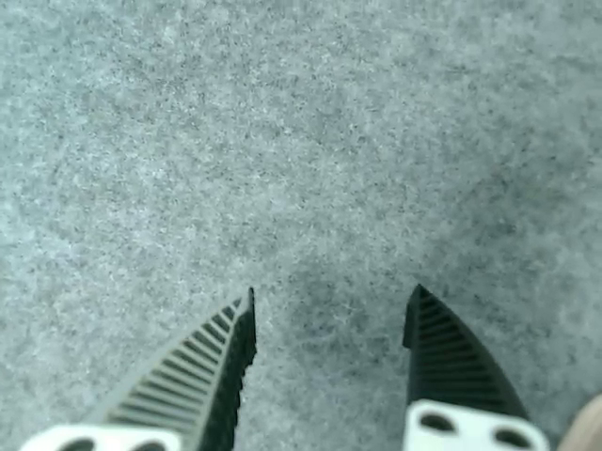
The spot at [431, 423] and the spot at [418, 272]: which one is nearer to the camera?
A) the spot at [418, 272]
B) the spot at [431, 423]
Answer: B
Need depth of the spot at [30, 241] from the camera.
A) 13.0 cm
B) 8.6 cm
Answer: A
For this image, determine the depth of the spot at [519, 22].
A) 12.8 cm
B) 7.7 cm
Answer: A
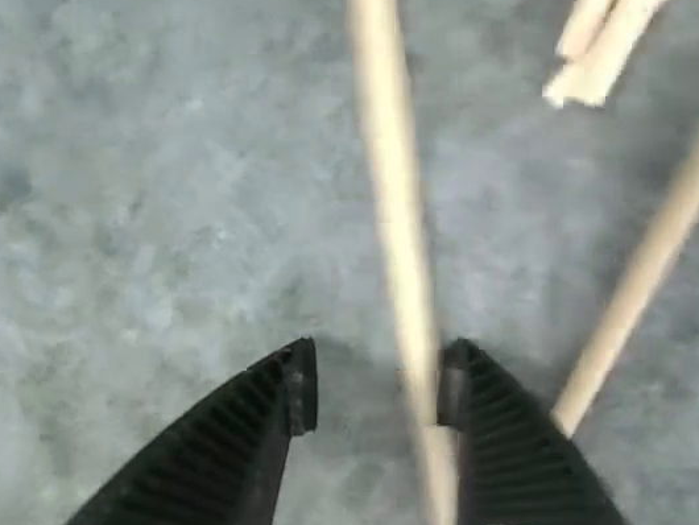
Need depth of the spot at [416, 441] from the camera.
A) 50.5 cm
B) 22.4 cm
C) 33.7 cm
D) 14.9 cm
Answer: D
For this image, determine the depth of the spot at [197, 458].
A) 2.9 cm
B) 6.5 cm
C) 9.7 cm
D) 4.3 cm
Answer: C
